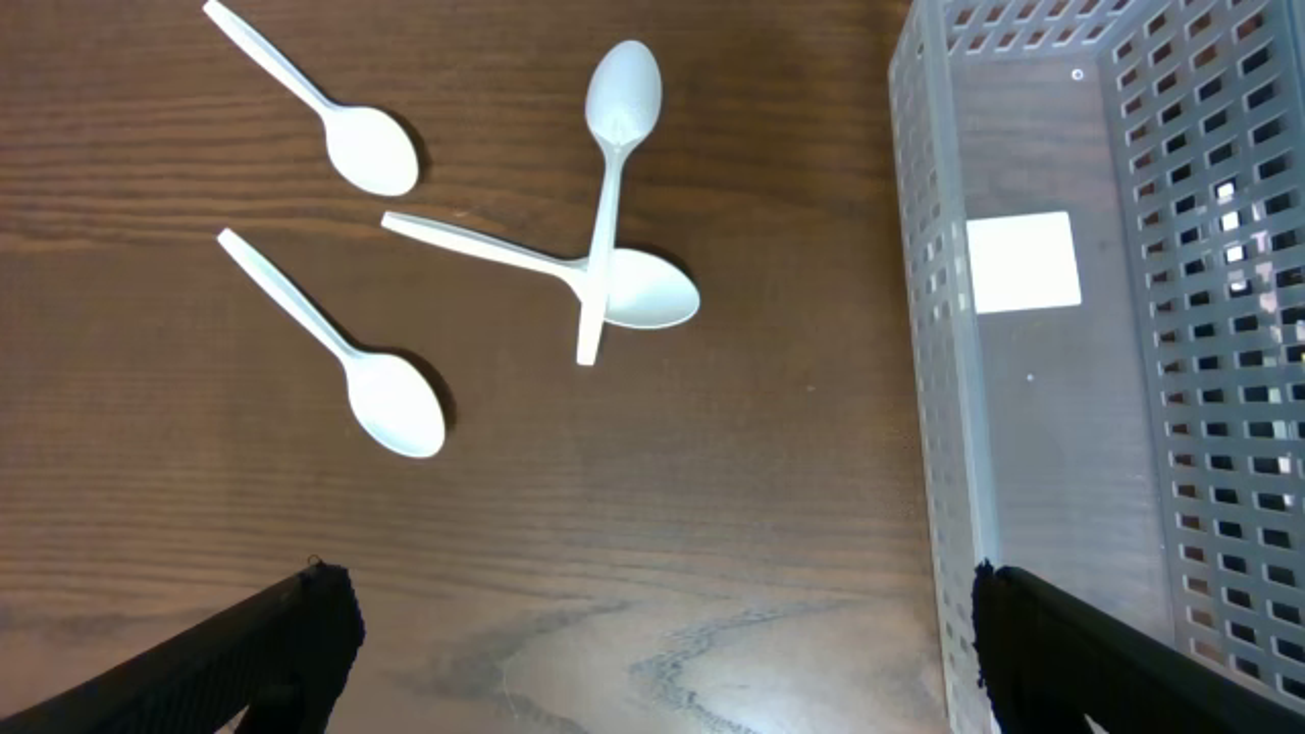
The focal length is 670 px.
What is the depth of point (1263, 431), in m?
0.26
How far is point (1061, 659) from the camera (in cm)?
7.5
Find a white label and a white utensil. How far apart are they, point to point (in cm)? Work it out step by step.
White label: pixel (1022, 245), depth ≈ 31.3 cm
White utensil: pixel (392, 396), depth ≈ 31.9 cm
Offset in the image plane ≈ 31.0 cm
Depth offset = 31.9 - 31.3 = 0.6 cm
Distance = √(offset in the image plane² + depth offset²) = √(31.0² + 0.6²) = 31.0 cm
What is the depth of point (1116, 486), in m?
0.30
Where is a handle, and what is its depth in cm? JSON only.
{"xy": [270, 278], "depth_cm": 33.7}
